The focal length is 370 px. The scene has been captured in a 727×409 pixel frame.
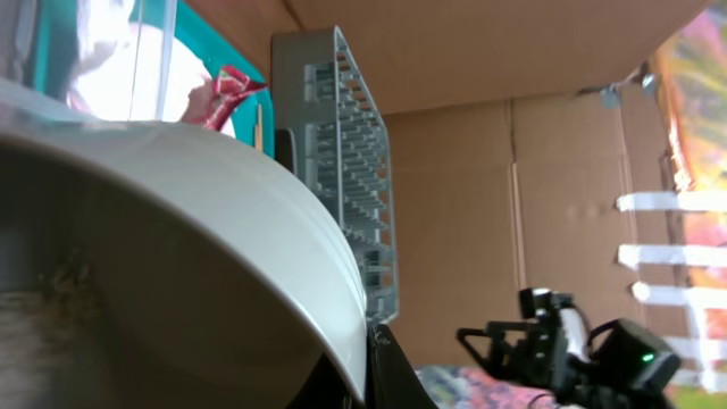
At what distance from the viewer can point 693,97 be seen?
98.7 centimetres

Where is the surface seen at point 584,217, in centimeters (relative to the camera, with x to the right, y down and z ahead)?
(61.1, 3.4, 102.2)

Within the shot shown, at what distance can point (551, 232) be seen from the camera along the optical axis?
40.98 inches

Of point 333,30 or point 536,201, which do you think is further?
point 536,201

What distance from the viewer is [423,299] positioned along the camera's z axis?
43.70 inches

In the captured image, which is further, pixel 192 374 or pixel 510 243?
pixel 510 243

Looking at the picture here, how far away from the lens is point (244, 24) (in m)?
0.486

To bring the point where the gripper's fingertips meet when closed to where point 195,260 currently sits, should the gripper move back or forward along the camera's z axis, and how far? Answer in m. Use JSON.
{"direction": "forward", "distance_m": 0.020}

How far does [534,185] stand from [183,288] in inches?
43.13

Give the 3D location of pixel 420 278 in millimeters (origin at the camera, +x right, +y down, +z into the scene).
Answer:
(168, 222, 1118)

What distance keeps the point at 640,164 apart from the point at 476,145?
17.24 inches

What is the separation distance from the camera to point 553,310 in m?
0.475

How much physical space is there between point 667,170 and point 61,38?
1.258 metres

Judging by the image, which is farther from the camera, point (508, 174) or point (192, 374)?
point (508, 174)

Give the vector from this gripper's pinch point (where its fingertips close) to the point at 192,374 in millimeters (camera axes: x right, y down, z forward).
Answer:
(-58, 24, 29)

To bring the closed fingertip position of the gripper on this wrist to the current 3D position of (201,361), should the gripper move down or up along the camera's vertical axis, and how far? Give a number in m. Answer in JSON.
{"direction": "down", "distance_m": 0.020}

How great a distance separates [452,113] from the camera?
3.753 ft

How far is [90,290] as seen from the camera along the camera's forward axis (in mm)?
115

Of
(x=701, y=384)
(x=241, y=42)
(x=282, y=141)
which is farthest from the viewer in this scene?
(x=701, y=384)

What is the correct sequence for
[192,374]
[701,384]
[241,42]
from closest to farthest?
[192,374] < [241,42] < [701,384]

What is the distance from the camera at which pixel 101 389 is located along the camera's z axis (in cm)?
10.9

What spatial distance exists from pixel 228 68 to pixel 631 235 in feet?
3.543

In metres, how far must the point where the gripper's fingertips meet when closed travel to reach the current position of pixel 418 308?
1.063

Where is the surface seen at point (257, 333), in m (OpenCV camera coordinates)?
(-0.035, 0.042, 0.120)

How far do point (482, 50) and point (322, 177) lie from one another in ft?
1.744

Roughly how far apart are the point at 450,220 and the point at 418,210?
0.331 ft

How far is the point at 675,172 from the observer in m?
0.979
